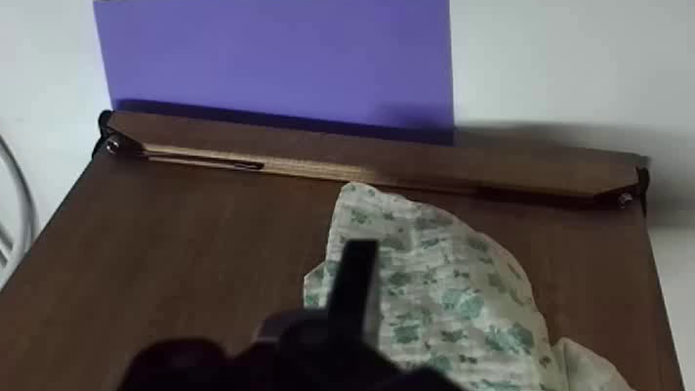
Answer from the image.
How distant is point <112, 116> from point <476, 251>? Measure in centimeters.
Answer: 29.0 centimeters.
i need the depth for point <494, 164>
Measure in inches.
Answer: 20.0 inches.
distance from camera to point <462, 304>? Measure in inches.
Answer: 15.0 inches.
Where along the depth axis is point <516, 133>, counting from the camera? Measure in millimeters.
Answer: 530 millimeters.
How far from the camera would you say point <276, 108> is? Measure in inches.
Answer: 21.6 inches.
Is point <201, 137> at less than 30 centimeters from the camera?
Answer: No.
